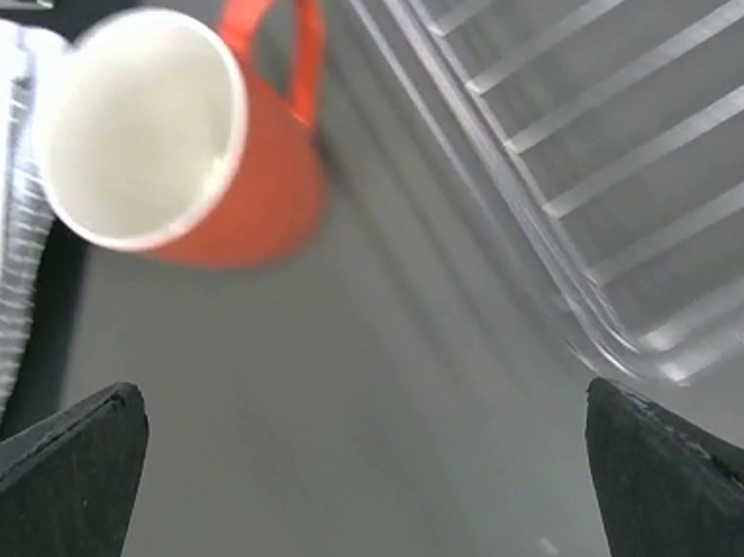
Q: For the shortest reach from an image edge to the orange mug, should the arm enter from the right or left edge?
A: left
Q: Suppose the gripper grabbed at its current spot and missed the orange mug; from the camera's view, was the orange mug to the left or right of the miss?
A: left
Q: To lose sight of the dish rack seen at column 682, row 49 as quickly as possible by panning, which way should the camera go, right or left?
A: left
